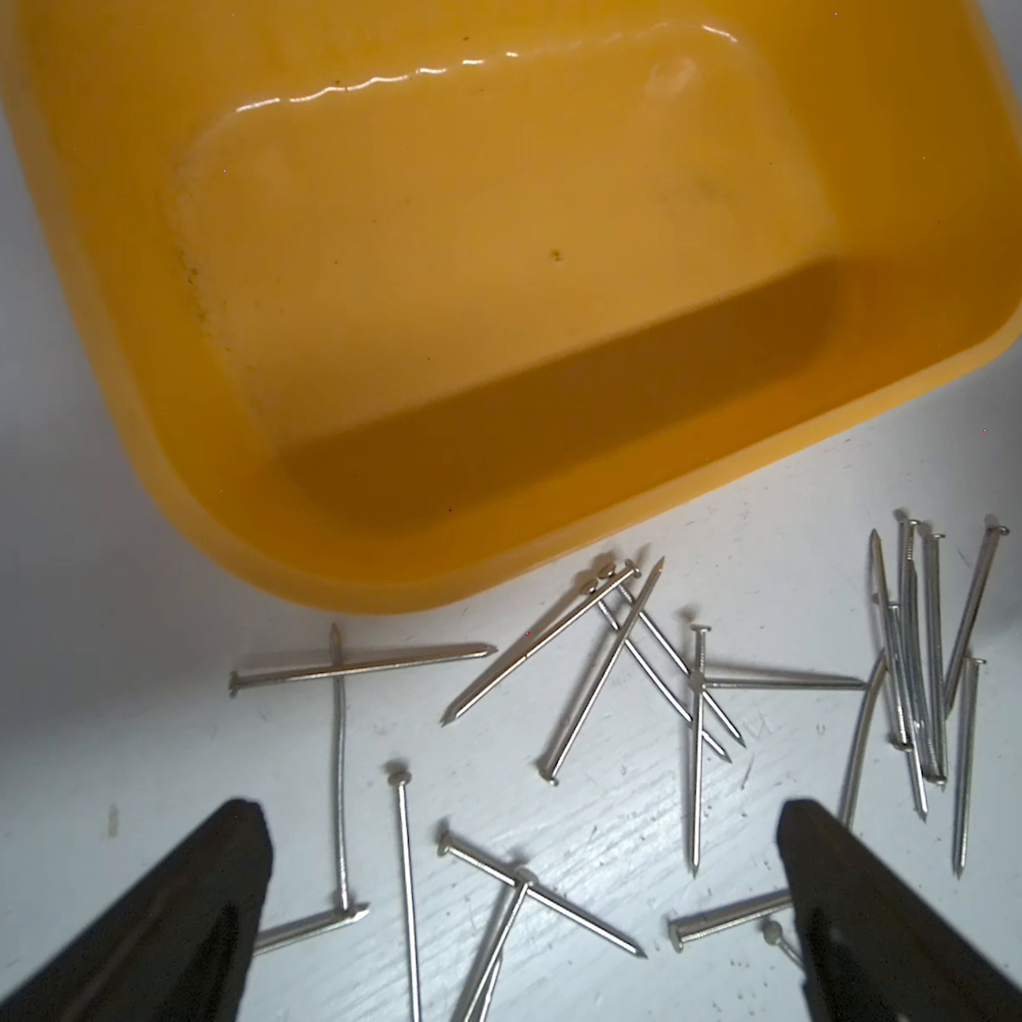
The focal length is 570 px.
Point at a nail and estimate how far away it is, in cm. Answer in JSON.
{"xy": [597, 590], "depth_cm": 18.2}
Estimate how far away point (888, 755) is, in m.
0.208
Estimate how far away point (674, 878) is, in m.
0.184
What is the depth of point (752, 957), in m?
0.188
